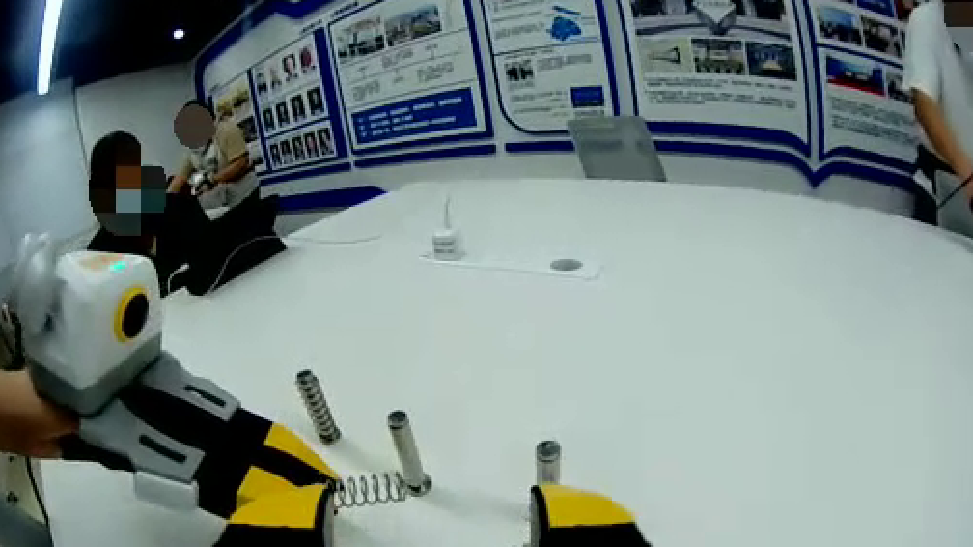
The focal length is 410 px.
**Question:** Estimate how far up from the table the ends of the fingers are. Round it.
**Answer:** around 9 centimetres

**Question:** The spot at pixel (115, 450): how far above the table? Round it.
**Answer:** around 10 centimetres

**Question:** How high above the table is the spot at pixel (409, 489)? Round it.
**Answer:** around 0 centimetres

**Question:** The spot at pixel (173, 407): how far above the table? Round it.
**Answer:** around 9 centimetres

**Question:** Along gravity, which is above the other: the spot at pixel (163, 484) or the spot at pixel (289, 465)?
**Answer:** the spot at pixel (163, 484)

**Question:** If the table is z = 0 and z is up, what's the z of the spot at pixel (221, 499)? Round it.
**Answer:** around 7 centimetres

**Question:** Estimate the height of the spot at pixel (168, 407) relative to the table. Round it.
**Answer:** around 9 centimetres

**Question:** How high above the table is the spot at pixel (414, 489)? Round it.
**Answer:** around 0 centimetres

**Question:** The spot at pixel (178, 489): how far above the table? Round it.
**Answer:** around 8 centimetres

